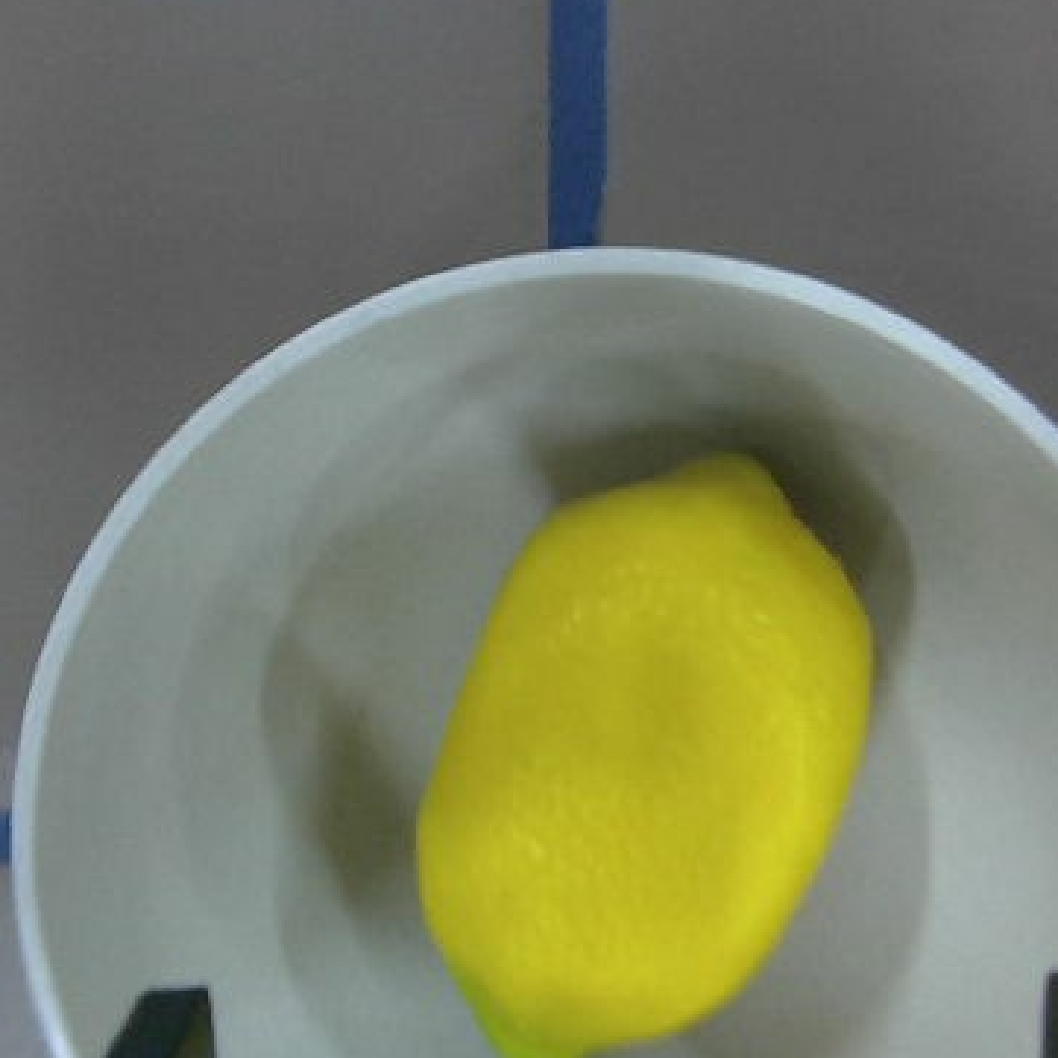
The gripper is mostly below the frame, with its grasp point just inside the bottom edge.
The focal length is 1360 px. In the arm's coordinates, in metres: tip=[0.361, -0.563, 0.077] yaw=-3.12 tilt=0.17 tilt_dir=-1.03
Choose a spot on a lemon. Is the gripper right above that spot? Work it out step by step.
Lemon: pixel (646, 763)
Where the gripper would land: (622, 957)
Error right in the picture ≈ 0.004 m
Error up in the picture ≈ 0.026 m
Picture right, in the arm's axes = (cos(yaw), sin(yaw)) = (cos(-3.12), sin(-3.12)) = (-1.000, -0.022)
Picture up, in the arm's axes = (-sin(yaw), cos(yaw)) = (0.022, -1.000)
Move = error right · picture right + error up · picture up = 0.004 · (-1.000, -0.022) + 0.026 · (0.022, -1.000) = (-0.003, -0.026) m
Goal = tip + move = (0.361, -0.563) + (-0.003, -0.026) = (0.358, -0.589) m
Length of the move = √((-0.003)² + (-0.026)²) = 0.026 m
Lined up (within 0.02 m)? 0.026 ≥ 0.02, so no
